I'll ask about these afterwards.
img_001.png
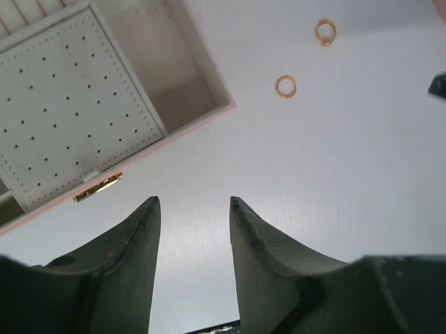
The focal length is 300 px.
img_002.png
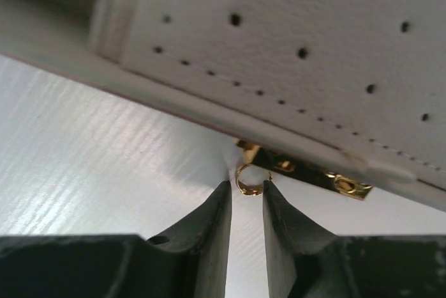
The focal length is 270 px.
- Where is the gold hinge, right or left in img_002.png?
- right
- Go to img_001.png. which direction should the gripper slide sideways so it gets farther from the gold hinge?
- right
